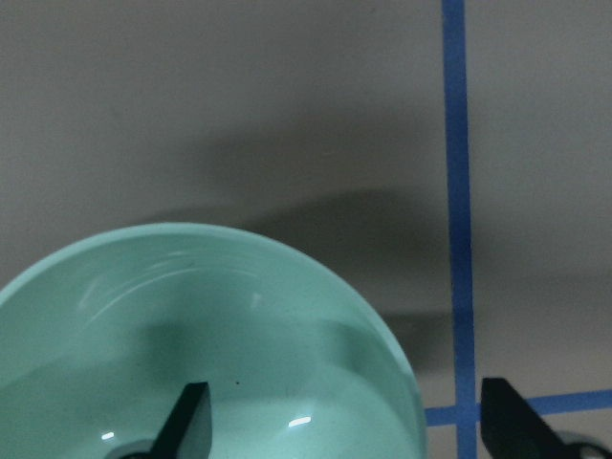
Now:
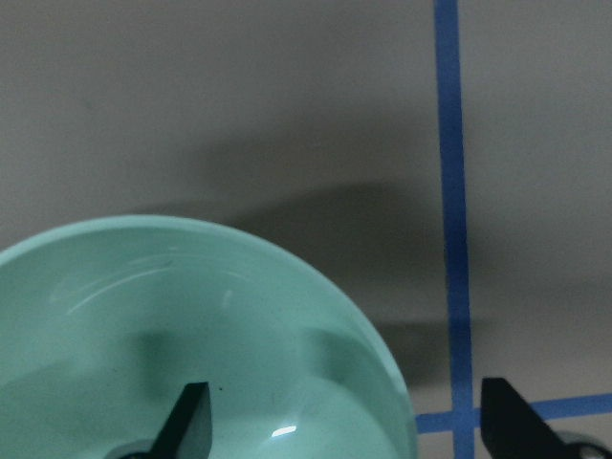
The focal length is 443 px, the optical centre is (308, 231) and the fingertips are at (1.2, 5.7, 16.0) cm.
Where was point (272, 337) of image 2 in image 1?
[284, 332]
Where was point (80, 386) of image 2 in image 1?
[105, 379]
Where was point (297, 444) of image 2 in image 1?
[312, 435]
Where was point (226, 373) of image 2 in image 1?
[242, 367]
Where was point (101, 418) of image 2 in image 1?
[123, 410]
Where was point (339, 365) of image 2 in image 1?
[353, 358]
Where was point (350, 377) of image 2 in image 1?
[363, 369]
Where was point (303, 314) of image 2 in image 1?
[314, 310]
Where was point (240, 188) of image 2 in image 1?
[254, 193]
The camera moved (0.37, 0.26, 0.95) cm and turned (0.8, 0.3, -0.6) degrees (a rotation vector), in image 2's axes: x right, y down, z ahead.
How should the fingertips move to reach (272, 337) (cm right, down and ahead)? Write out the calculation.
In image 1: (284, 332)
Lens distortion: small
Corrected for the turn = (284, 332) rotated by (-0.8, -0.3, 0.6) degrees = (280, 338)
Shift in x = 280 - 272 = 8 px, too small to triangulate
Depth by eye ~ 18.2 cm
Right of the camera = (x - centre x) * depth / focal length = (272 - 308) * 18.2 / 443 = -1.5 cm
Down from the camera = (y - centre y) * depth / focal length = (337 - 231) * 18.2 / 443 = 4.4 cm
From the fingertips = (right, down, depth) - fingertips = (-1.5, 4.4, 18.2) - (1.2, 5.7, 16.0) = (-2.7, -1.3, 2.2) cm
Between the fingers? no
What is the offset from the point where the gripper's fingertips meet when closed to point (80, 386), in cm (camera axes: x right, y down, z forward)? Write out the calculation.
In image 1: (105, 379)
Lens distortion: small
Corrected for the turn = (105, 379) rotated by (-0.8, -0.3, 0.6) degrees = (100, 384)
Shift in x = 100 - 80 = 20 px
Pixels from centre = 100 - 308 = -208 px
Depth = (focal length * move right - pixels from centre * move ahead) / shift = (443 * 0.37 - (-208) * 0.95) / 20 = (163.91 - (-197.6)) / 20 = 361.51 / 20 = 18.1 cm
Right of the camera = (x - centre x) * depth / focal length = (80 - 308) * 18.1 / 443 = -9.3 cm
Down from the camera = (y - centre y) * depth / focal length = (386 - 231) * 18.1 / 443 = 6.3 cm
From the fingertips = (right, down, depth) - fingertips = (-9.3, 6.3, 18.1) - (1.2, 5.7, 16.0) = (-10.5, 0.6, 2.1) cm
Between the fingers? no
